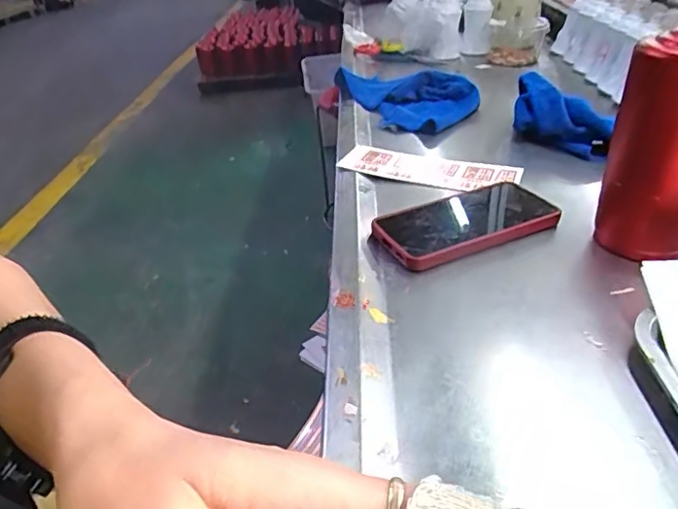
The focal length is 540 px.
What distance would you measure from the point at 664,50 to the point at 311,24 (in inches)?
100.17

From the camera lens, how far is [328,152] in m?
2.215

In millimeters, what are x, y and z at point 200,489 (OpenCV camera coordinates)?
(-39, 66, 153)

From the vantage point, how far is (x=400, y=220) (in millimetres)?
516

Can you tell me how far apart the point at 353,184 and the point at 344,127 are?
0.564 feet

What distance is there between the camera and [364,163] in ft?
2.068

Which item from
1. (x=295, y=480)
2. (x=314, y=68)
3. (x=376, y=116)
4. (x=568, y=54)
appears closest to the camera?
(x=295, y=480)

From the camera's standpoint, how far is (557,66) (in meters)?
1.038

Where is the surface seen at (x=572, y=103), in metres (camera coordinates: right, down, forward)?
(0.290, -0.187, 0.672)

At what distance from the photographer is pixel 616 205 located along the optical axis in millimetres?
461

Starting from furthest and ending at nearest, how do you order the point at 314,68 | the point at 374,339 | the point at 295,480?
the point at 314,68
the point at 374,339
the point at 295,480

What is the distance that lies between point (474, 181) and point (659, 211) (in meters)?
0.202

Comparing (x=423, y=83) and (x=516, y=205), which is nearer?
(x=516, y=205)

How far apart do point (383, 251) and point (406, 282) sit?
4.1 cm

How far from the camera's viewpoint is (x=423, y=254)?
18.19 inches

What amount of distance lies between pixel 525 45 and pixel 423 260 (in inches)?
31.05

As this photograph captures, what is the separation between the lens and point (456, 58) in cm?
108.1

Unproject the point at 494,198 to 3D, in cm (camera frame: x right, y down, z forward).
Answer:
(15.9, -5.7, 55.4)

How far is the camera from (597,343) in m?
0.382

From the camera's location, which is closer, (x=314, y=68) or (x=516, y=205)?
(x=516, y=205)

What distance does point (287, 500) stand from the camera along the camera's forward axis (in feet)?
0.505

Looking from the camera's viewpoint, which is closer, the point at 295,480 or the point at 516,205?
the point at 295,480

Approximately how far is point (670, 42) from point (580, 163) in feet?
0.841
